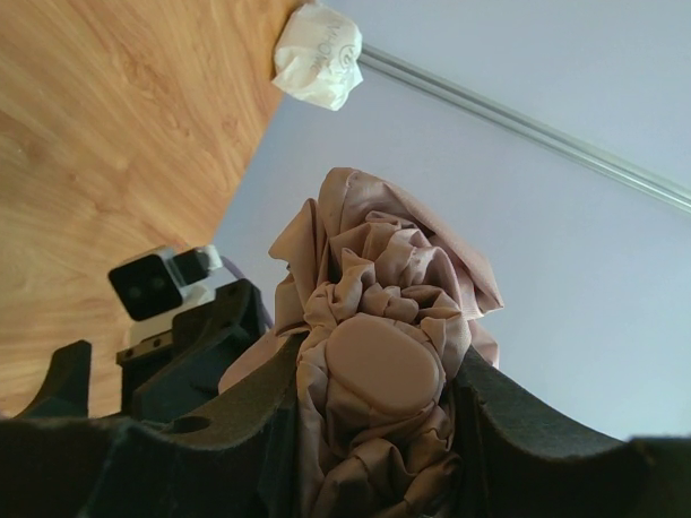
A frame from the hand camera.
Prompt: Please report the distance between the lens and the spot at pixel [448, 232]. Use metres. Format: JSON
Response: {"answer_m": 0.130}

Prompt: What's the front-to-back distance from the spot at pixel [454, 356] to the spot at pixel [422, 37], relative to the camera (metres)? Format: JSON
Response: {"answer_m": 0.707}

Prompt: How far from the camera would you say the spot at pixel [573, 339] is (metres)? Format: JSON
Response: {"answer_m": 0.848}

